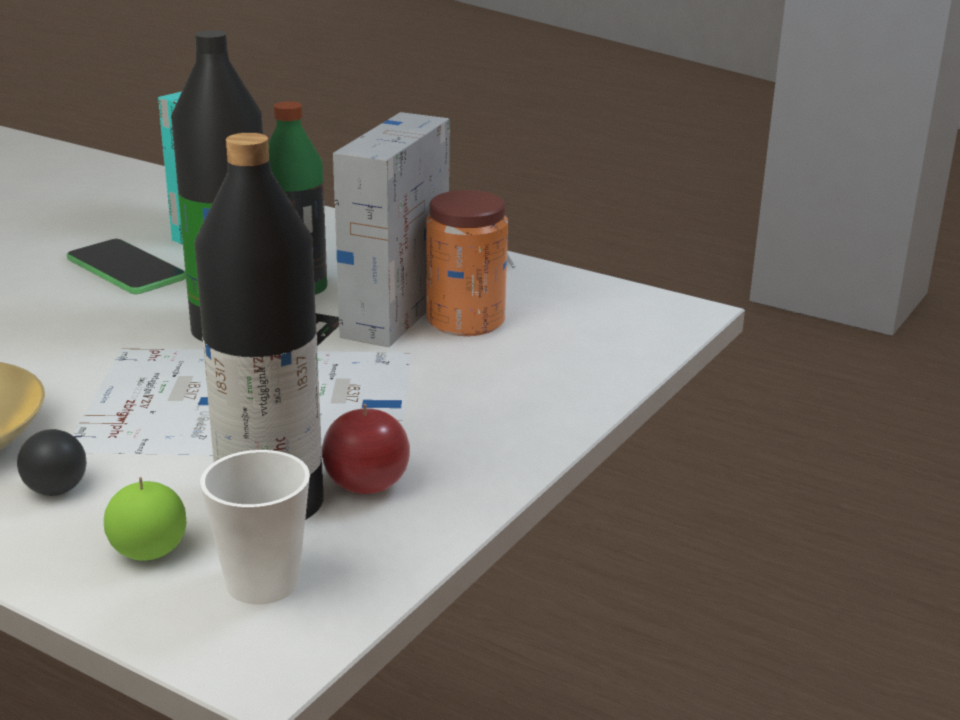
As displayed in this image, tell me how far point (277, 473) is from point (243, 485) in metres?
0.027

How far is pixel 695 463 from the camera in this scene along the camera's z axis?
2.417 metres

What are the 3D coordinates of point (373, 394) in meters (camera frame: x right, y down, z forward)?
(-0.103, 0.033, 1.255)

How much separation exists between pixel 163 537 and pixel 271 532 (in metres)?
0.108

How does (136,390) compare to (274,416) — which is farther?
(136,390)

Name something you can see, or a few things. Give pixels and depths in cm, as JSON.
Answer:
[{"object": "bottle", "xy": [259, 317], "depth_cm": 96.4}, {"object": "box", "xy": [386, 224], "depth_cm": 128.7}]

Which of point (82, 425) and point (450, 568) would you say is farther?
point (82, 425)

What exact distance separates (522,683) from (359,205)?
0.861 meters

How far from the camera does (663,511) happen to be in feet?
7.448

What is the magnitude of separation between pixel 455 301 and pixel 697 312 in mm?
281

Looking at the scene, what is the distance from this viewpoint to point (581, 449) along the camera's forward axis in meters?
1.169

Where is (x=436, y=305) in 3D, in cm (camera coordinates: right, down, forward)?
(-4.6, -5.7, 136.8)

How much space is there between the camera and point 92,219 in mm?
1668

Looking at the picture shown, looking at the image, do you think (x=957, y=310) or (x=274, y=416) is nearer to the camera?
(x=274, y=416)

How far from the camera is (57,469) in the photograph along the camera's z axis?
3.468 feet

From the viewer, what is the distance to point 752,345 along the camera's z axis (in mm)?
2873

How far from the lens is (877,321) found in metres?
2.928

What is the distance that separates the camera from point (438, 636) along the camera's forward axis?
6.411 ft
